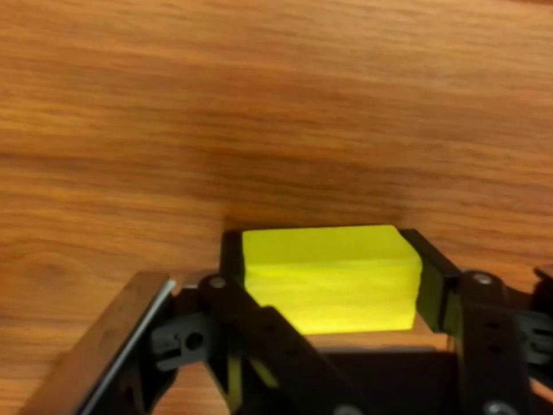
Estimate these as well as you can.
Between point column 131, row 298 and point column 62, row 215, the lens is nearest to point column 131, row 298.
Between point column 252, row 34 and point column 245, row 217, the lens is nearest to point column 252, row 34.
Seen from the camera, point column 529, row 94 lies at a depth of 164mm.
The Euclidean distance from point column 466, row 72 to point column 62, row 215 measures 162mm.
The Euclidean distance from point column 252, row 34 to point column 529, row 94 measures 106mm.
